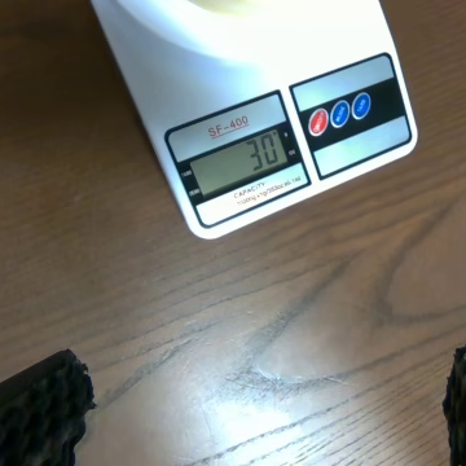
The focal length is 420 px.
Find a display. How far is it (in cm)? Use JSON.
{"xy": [251, 157], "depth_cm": 22.9}
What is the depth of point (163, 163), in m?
0.216
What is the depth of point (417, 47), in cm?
27.5
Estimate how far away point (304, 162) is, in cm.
23.9
